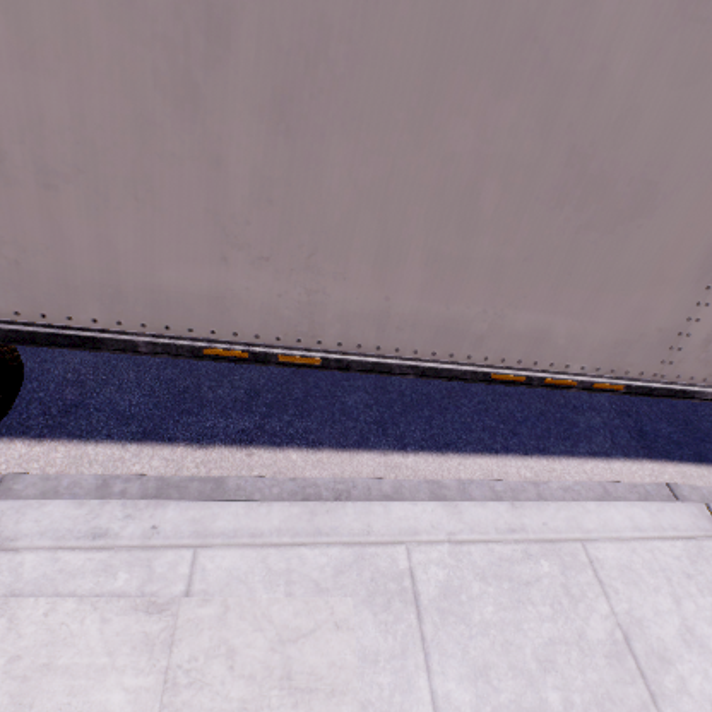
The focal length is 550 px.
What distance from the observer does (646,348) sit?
356 centimetres

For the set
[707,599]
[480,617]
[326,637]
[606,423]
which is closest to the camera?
[326,637]

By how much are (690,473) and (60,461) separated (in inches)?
205

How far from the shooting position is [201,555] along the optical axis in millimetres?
3214

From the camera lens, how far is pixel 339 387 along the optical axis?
199 inches

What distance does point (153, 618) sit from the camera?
280cm

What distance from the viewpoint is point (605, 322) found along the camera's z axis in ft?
11.2

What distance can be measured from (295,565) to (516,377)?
6.04 ft

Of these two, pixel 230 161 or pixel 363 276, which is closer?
pixel 230 161

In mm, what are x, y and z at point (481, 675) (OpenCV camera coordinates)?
(680, 1717, 2778)

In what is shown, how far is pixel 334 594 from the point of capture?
3086mm

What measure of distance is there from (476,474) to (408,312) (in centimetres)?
177

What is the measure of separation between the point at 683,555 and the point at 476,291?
244 centimetres

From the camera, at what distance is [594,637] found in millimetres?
3004

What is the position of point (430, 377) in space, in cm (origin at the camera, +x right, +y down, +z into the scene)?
(51, 15, 357)

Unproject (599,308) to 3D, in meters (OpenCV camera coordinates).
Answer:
(1.57, -0.30, 3.35)

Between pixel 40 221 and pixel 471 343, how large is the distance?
93.0 inches

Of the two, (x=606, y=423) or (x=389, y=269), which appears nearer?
(x=389, y=269)

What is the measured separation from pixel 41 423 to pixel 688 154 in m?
4.57

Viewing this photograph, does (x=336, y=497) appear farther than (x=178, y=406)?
No

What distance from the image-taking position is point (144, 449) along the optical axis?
4.18 metres

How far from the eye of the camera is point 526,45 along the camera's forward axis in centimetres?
249

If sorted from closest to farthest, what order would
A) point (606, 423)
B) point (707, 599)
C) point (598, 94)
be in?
1. point (598, 94)
2. point (707, 599)
3. point (606, 423)
